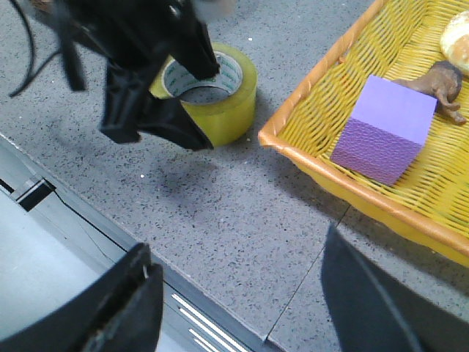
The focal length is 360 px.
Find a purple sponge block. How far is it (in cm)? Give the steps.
Position in the image: (383, 137)
Edges: (365, 174), (407, 88)
Span in pixels = sqrt((407 - 365)^2 + (174 - 88)^2) = 96 px
True span ≈ 8.1 cm
Distance = focal length * true span / span in pixels = 360 * 8.1 / 96 = 30.4 cm
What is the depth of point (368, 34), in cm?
39.3
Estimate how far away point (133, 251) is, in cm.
10.4
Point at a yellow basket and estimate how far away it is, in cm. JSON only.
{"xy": [391, 43], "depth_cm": 42.6}
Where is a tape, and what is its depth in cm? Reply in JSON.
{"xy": [223, 120], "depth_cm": 34.4}
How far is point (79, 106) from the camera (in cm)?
40.6
